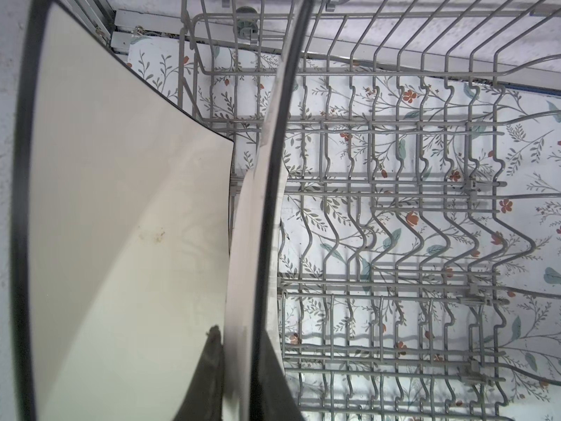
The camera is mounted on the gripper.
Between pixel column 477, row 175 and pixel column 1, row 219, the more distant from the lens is pixel column 477, row 175.
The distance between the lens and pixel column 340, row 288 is 309 mm.
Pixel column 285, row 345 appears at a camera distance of 291 mm.
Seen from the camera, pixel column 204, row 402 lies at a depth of 55 mm.
